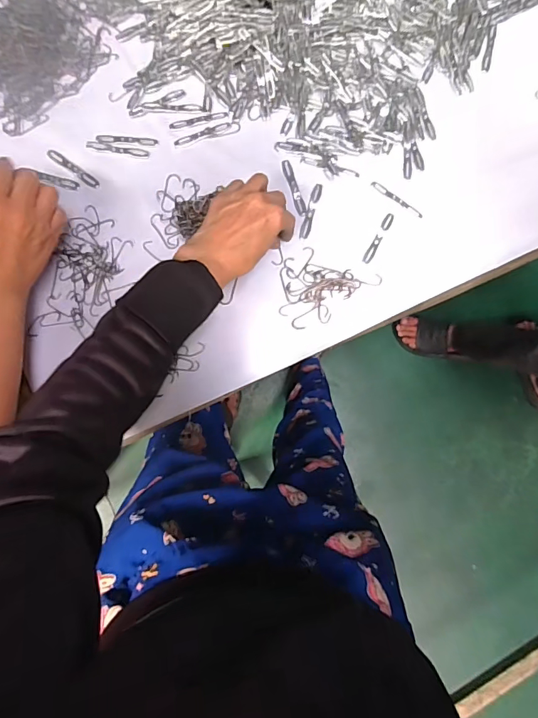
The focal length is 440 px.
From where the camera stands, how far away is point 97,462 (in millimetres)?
308

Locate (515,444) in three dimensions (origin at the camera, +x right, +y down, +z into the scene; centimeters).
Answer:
(70.2, 24.1, 128.7)

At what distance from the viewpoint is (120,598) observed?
1.486ft

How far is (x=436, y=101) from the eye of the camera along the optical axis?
20.49 inches

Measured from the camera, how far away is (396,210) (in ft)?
1.637

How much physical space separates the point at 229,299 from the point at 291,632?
0.309 meters

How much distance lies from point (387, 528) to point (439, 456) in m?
0.247

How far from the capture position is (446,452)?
1.266 meters

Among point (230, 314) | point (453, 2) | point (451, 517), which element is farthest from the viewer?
point (451, 517)

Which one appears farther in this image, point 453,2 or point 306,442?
point 306,442

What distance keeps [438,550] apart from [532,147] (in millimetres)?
1063

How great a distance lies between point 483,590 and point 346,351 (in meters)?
0.729

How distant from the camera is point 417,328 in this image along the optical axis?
1265 mm

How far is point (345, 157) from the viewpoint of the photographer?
499 mm

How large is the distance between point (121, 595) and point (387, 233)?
1.588ft

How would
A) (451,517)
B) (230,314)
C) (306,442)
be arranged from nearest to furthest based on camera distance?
(230,314), (306,442), (451,517)

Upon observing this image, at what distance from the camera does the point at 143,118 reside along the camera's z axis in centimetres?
48.6

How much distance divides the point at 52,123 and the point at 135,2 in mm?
178

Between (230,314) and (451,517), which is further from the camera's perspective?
(451,517)

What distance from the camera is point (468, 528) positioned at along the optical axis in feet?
4.098

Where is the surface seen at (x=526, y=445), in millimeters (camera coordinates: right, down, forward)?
(732, 242, 1287)

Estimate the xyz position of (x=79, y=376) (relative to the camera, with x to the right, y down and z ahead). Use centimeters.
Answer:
(-13.4, 1.2, 30.3)

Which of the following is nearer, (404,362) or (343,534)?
(343,534)
